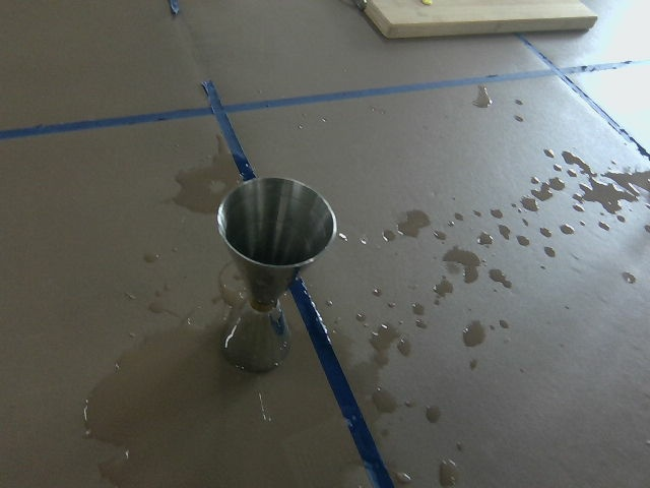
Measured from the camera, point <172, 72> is 42 cm away.
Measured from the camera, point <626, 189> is 43 cm away.
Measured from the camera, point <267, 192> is 21 cm away.
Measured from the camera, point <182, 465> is 23 cm away.
